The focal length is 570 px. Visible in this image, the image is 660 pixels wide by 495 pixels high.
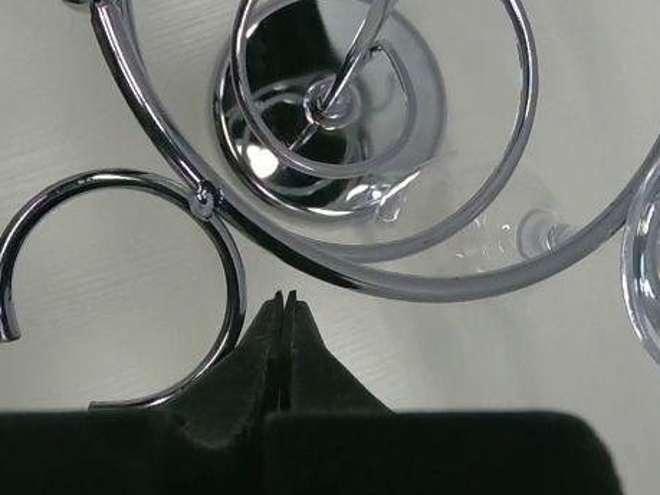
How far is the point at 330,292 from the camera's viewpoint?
36.2 cm

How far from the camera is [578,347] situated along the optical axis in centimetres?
38.9

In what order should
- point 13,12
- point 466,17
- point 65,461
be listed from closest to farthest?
point 65,461 → point 13,12 → point 466,17

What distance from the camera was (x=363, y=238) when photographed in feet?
1.19

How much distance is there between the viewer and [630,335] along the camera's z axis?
39.4 centimetres

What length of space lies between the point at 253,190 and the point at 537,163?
0.19 metres

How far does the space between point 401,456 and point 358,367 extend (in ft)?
1.12

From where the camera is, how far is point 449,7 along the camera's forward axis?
363mm

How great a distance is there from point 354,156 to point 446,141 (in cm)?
6.6

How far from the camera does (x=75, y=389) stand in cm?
34.3

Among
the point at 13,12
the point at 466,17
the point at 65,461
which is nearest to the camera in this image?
the point at 65,461

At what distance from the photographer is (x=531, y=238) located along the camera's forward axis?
37.9 centimetres

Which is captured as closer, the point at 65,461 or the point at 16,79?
the point at 65,461

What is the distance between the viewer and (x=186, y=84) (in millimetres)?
342

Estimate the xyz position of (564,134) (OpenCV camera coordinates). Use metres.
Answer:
(0.156, -0.075, 0.379)

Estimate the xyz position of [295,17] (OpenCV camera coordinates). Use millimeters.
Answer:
(-21, -138, 335)

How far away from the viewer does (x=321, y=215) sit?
345mm

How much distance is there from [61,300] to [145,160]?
0.10m

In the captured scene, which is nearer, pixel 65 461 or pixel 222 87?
pixel 65 461

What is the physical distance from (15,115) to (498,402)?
356 mm

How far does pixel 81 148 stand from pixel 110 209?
0.04 metres

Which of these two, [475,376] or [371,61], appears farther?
[475,376]

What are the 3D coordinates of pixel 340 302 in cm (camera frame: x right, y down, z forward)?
(0.6, 3.5, 36.3)
